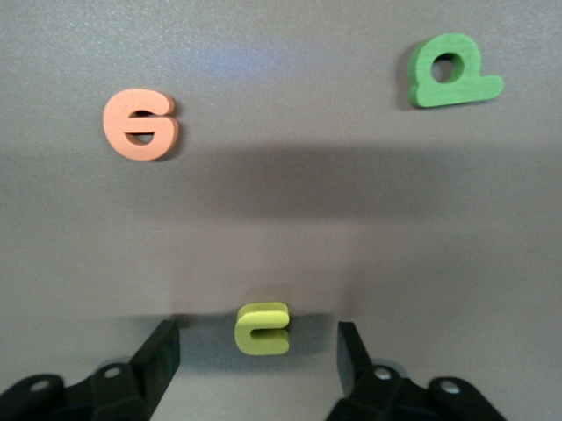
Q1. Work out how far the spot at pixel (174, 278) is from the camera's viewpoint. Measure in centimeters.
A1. 14.8 centimeters

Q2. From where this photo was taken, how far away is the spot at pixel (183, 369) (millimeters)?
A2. 162 millimeters

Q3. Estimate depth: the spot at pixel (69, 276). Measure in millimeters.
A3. 146 millimeters

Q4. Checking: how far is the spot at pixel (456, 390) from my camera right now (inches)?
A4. 3.9 inches

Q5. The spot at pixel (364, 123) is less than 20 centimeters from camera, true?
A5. Yes

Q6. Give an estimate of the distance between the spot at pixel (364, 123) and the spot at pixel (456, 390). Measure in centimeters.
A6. 9.5 centimeters

